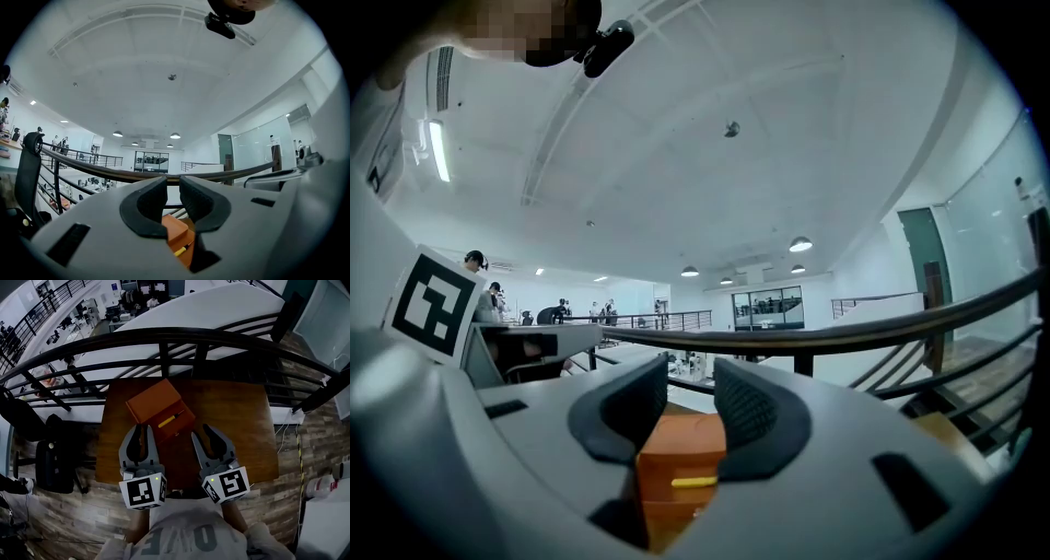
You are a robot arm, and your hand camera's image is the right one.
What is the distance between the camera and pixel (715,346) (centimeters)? I'd estimate 51.5 cm.
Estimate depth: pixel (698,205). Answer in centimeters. It's about 317.3 cm away.
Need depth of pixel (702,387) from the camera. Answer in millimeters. I'd estimate 598 mm.
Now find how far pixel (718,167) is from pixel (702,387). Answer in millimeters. roughly 2836 mm
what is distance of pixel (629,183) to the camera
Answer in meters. About 2.508 m.
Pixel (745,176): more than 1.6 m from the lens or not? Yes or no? yes
